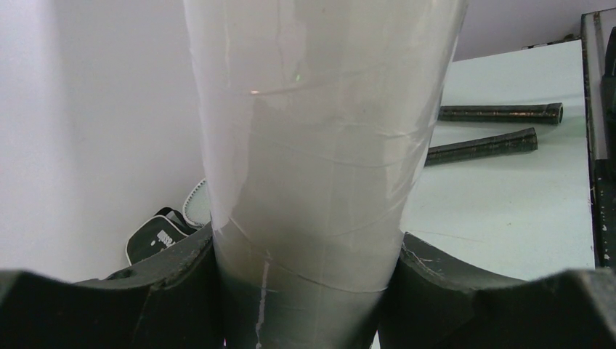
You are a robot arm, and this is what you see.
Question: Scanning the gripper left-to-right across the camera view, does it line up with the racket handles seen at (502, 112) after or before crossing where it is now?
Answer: after

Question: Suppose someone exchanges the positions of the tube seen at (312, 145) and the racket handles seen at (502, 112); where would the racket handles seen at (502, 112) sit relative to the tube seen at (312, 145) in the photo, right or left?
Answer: left

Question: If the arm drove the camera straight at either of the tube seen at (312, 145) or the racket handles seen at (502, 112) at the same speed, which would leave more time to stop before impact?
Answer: the racket handles

